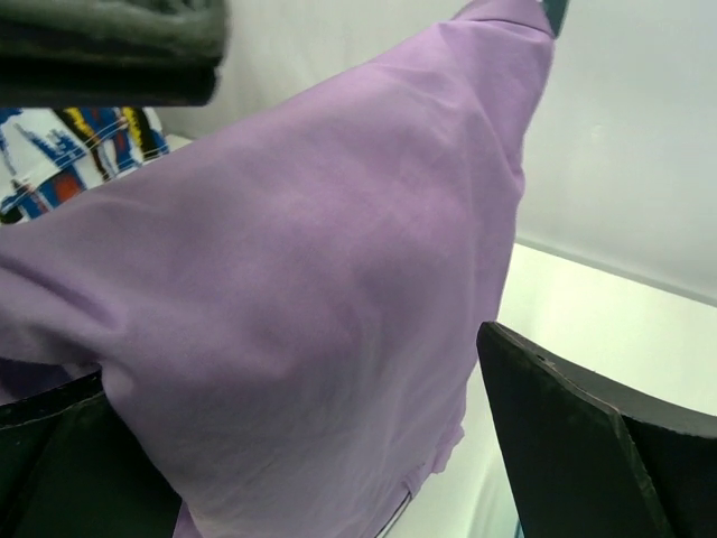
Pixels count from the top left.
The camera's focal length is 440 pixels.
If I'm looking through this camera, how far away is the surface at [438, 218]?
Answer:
roughly 157 millimetres
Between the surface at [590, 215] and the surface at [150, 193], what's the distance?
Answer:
roughly 602 millimetres
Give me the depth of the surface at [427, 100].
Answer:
roughly 164 millimetres
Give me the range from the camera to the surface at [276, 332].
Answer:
roughly 108 millimetres
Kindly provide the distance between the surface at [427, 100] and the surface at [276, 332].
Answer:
roughly 107 millimetres
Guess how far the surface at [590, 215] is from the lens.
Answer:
roughly 583 millimetres
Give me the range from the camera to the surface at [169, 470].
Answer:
roughly 94 millimetres
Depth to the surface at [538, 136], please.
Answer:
roughly 549 millimetres
